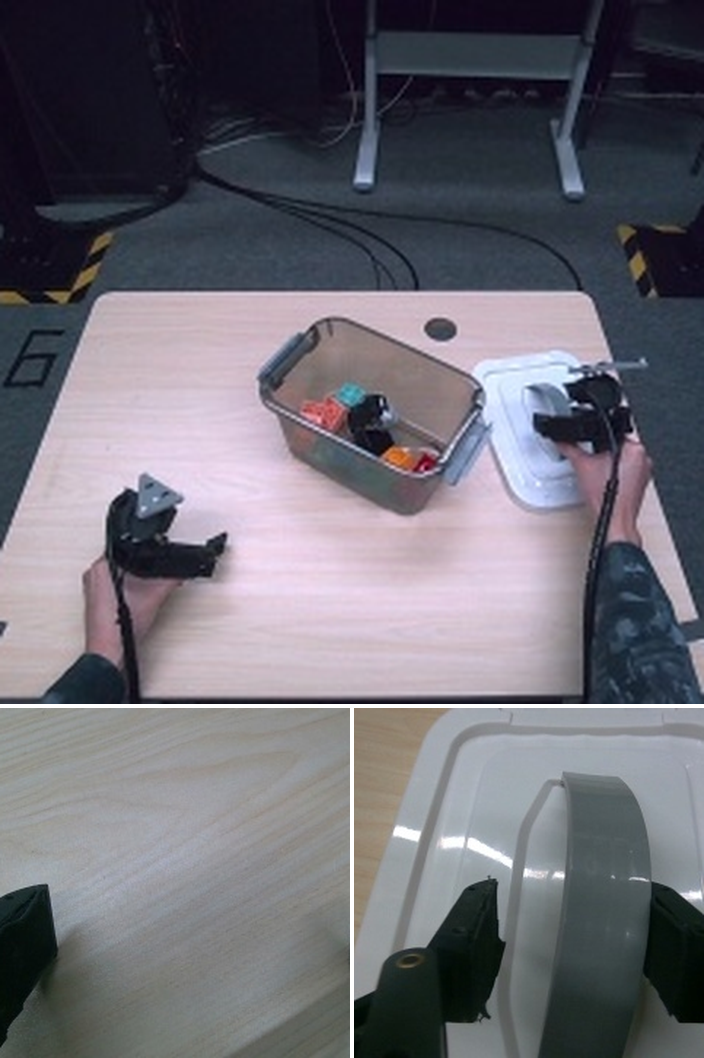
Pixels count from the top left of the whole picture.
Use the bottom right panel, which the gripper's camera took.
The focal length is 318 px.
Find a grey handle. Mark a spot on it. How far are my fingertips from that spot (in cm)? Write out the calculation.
Where the fingertips would meet: at (563, 901), depth ≈ 11.2 cm
Grey handle: at (602, 898), depth ≈ 7.5 cm
Ahead = object depth − fingertip depth = 7.5 − 11.2 = -3.7 cm
Right of the fingertips ≈ 0.6 cm
Down from the fingertips ≈ -0.3 cm
Straight-line distance = √(ahead² + right² + down²) = √((-3.7)² + 0.6² + (-0.3)²) = 3.8 cm
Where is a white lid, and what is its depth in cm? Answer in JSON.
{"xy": [449, 818], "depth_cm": 15.1}
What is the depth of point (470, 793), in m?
0.15
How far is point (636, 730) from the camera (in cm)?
16.2
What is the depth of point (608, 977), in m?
0.08
